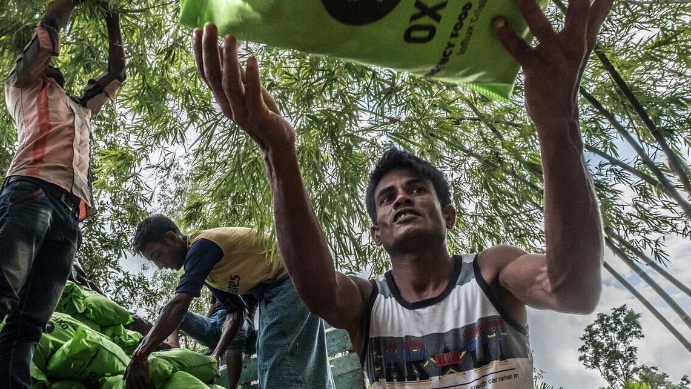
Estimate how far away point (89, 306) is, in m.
2.600
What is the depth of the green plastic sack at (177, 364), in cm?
242.2
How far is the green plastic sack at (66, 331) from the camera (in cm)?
220.1
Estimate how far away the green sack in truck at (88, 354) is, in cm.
210.2
